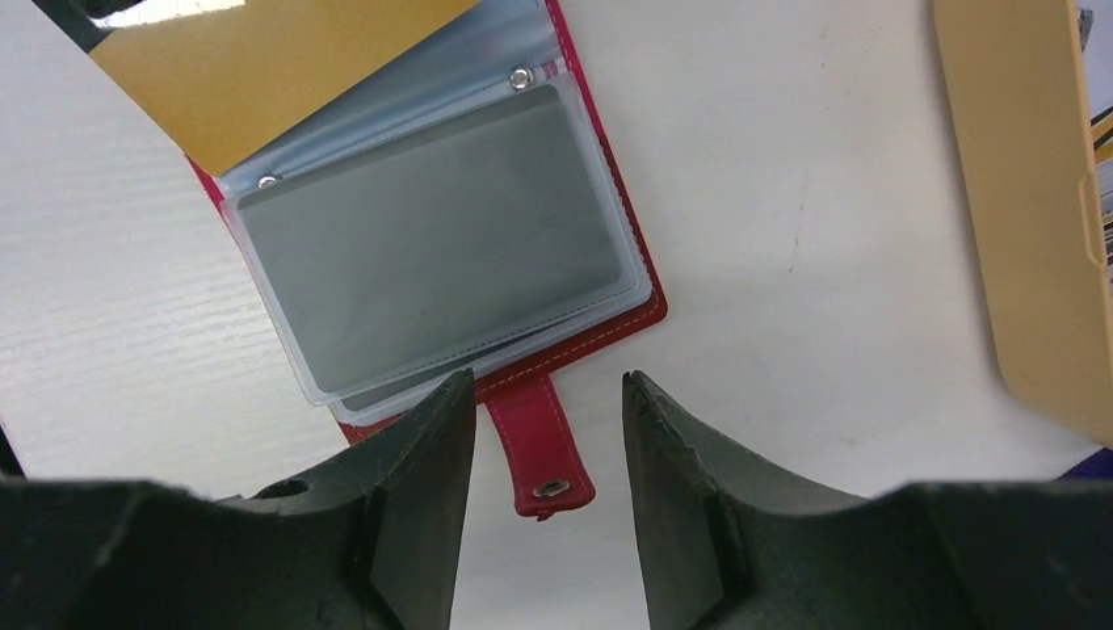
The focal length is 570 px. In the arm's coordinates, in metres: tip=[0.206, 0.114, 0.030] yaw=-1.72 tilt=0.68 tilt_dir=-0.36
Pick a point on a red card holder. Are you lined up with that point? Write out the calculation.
Red card holder: at (554, 488)
Where the gripper would land, going straight down: (539, 364)
Gap right in the image: about 0.001 m
Gap up in the image: about -0.025 m
Image right, in the arm's axes = (cos(yaw), sin(yaw)) = (cos(-1.72), sin(-1.72)) = (-0.149, -0.989)
Image up, in the arm's axes = (-sin(yaw), cos(yaw)) = (0.989, -0.149)
Move = gap right * image right + gap up * image up = 0.001 * (-0.149, -0.989) + (-0.025) * (0.989, -0.149) = (-0.025, 0.003) m
Target = tip + move = (0.206, 0.114) + (-0.025, 0.003) = (0.181, 0.117) m
Distance to move = sqrt((-0.025)^2 + 0.003^2) = 0.025 m
Lined up (within 0.02 m)? 0.025 >= 0.02, so no
